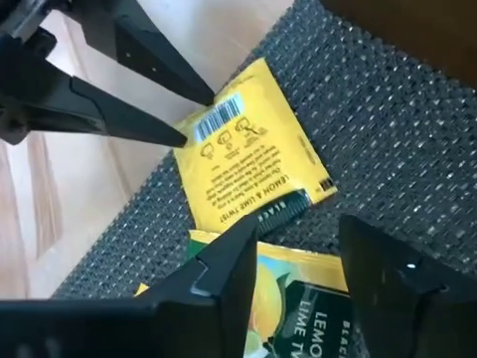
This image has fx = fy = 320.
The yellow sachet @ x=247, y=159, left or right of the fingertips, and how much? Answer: 22 mm left, approximately.
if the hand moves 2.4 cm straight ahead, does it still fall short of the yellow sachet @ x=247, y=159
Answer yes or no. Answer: yes
